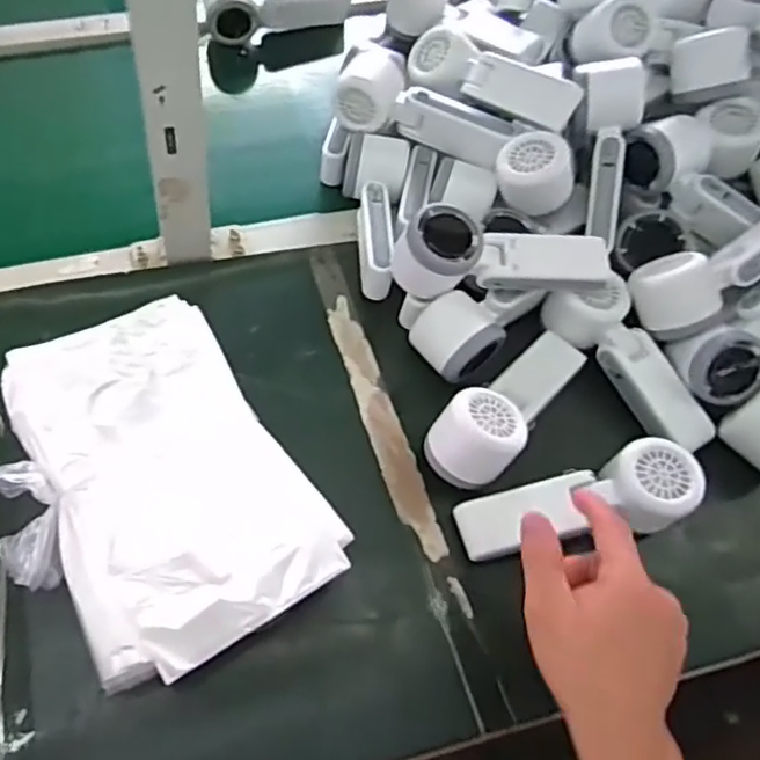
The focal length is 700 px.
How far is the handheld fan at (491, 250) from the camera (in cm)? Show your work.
Endpoints: (390, 262), (607, 250)
Actual size ~ 16.9 cm
Apparent size = sqrt((607 - 390)**2 + (262 - 250)**2) = 217 px
Depth = focal length * actual size / apparent size = 700 * 16.9 / 217 = 54.5 cm
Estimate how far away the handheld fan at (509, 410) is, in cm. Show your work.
Endpoints: (558, 336), (443, 480)
Actual size ~ 14.0 cm
Apparent size = sqrt((558 - 443)**2 + (480 - 336)**2) = 184 px
Depth = focal length * actual size / apparent size = 700 * 14.0 / 184 = 53.3 cm
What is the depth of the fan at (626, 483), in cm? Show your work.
Endpoints: (465, 552), (701, 466)
Actual size ~ 17.6 cm
Apparent size = sqrt((701 - 465)**2 + (552 - 466)**2) = 251 px
Depth = focal length * actual size / apparent size = 700 * 17.6 / 251 = 49.1 cm
